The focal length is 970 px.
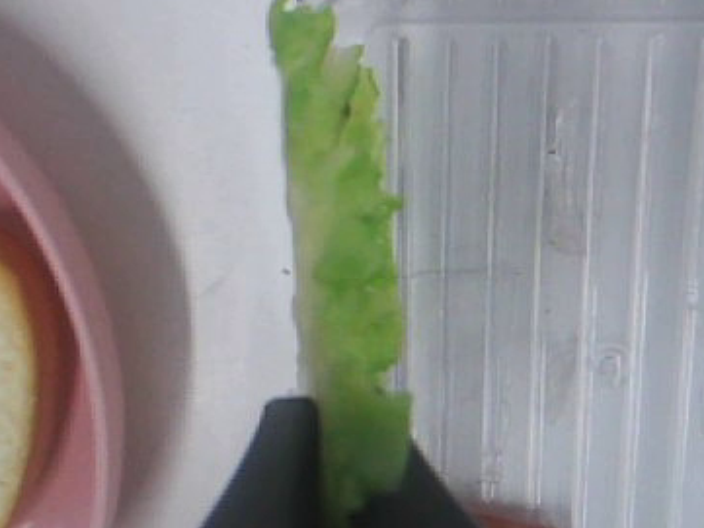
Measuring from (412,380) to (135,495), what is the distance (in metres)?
0.082

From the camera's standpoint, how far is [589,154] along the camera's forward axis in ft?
0.759

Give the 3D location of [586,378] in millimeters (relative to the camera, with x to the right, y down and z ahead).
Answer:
(57, 28, 244)

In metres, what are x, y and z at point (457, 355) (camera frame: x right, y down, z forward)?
(0.026, 0.023, 0.246)

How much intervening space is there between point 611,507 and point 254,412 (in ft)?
0.303

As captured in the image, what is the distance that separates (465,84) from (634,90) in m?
0.038

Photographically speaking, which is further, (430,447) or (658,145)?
(430,447)

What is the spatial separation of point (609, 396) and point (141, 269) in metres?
0.121

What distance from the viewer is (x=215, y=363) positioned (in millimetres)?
252

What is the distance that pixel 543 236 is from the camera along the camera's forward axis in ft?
0.778

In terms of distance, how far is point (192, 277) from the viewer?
0.247 metres

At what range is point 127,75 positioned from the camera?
0.236 meters

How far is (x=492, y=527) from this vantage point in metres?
0.248

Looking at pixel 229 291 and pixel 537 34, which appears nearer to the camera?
pixel 537 34

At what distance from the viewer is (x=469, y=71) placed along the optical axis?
22.9 cm

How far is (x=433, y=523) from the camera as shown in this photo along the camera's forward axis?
0.088 metres

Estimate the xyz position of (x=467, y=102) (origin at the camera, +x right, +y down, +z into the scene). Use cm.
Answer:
(2.7, -3.8, 23.1)

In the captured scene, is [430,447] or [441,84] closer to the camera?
[441,84]

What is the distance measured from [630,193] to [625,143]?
0.012m

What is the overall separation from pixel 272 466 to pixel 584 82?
15.6cm

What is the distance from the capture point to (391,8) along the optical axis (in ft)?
0.736
